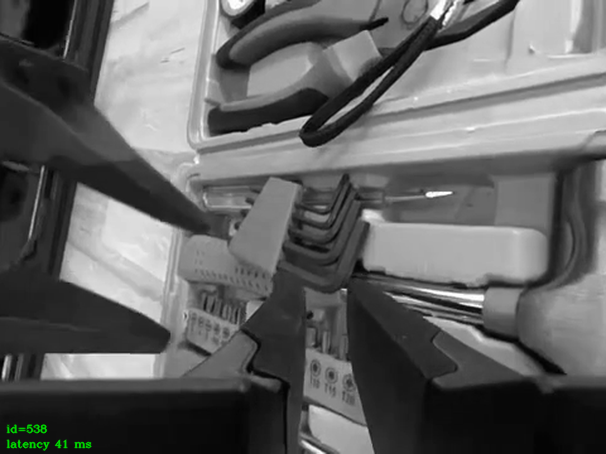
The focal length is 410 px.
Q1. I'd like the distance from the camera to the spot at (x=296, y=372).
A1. 7.1 centimeters.

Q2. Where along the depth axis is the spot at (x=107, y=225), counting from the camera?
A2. 35.6 centimeters.

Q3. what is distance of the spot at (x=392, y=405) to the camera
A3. 7.5 centimeters.

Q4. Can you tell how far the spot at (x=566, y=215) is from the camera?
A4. 9.7 centimeters.

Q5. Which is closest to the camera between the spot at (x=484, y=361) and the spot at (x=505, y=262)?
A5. The spot at (x=484, y=361).

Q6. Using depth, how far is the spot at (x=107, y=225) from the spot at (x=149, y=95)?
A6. 11.8 centimeters.

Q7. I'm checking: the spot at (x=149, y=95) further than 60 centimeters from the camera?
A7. No.

